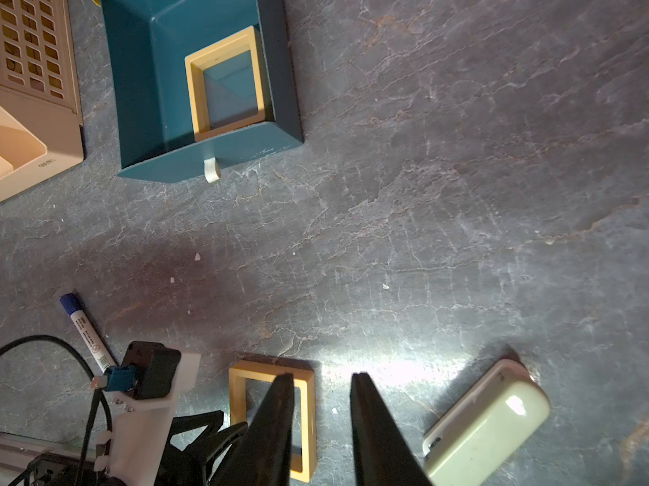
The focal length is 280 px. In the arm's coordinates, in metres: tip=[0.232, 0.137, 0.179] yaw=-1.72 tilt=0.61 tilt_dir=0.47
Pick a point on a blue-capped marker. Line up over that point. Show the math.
Blue-capped marker: pixel (82, 329)
Where the gripper would land: (388, 295)
Error right in the picture ≈ -0.410 m
Error up in the picture ≈ -0.073 m
Picture right, in the arm's axes = (cos(yaw), sin(yaw)) = (cos(-1.72), sin(-1.72)) = (-0.149, -0.989)
Picture up, in the arm's axes = (-sin(yaw), cos(yaw)) = (0.989, -0.149)
Move = error right × picture right + error up × picture up = -0.410 × (-0.149, -0.989) + (-0.073) × (0.989, -0.149) = (-0.011, 0.416) m
New position = tip + move = (0.232, 0.137) + (-0.011, 0.416) = (0.221, 0.553) m
Distance to move = √((-0.011)² + 0.416²) = 0.416 m
Already lined up (within 0.02 m)? 0.416 ≥ 0.02, so no
